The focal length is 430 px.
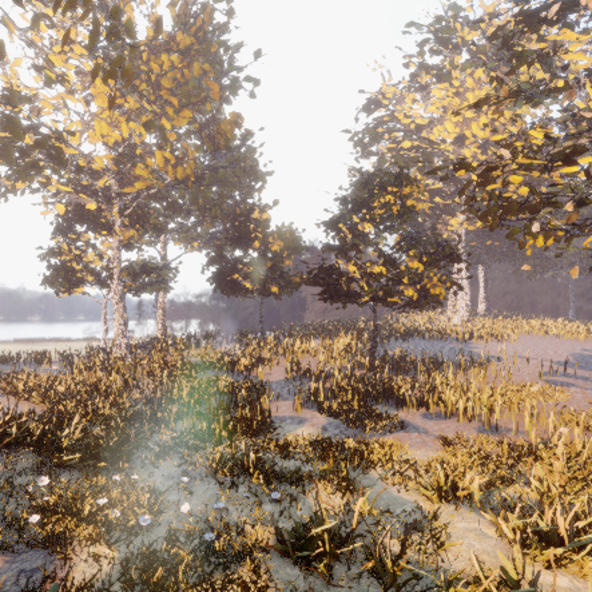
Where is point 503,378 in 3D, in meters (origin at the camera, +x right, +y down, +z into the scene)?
(11.03, 4.50, 24.81)

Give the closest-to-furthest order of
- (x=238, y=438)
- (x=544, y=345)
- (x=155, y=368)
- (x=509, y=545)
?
(x=509, y=545) < (x=238, y=438) < (x=155, y=368) < (x=544, y=345)

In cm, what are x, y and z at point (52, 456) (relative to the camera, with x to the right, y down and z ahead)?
(-666, 437, 1091)

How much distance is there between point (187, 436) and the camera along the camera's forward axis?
52.6 feet

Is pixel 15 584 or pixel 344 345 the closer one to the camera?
pixel 15 584

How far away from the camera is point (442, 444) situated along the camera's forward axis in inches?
623

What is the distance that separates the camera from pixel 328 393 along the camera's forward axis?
21.7 metres

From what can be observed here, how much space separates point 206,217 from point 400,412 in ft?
87.7

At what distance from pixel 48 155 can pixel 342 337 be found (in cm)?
2467

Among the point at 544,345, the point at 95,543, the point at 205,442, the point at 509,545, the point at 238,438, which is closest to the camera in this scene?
the point at 95,543

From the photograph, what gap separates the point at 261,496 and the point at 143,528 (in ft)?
10.4

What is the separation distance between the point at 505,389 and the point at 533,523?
14.4 m

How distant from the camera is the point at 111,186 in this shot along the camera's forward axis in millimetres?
32171

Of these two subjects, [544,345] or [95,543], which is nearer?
[95,543]

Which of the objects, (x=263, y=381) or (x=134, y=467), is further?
(x=263, y=381)

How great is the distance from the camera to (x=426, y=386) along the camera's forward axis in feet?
72.8

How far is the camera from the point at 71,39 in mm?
27281

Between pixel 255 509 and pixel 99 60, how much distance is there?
2514cm

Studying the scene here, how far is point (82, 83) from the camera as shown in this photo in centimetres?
2480

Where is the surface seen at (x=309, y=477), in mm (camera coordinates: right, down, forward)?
(303, 5188, 12333)

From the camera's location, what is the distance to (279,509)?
35.4 ft

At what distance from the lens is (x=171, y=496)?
431 inches

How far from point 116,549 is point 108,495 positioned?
7.16ft
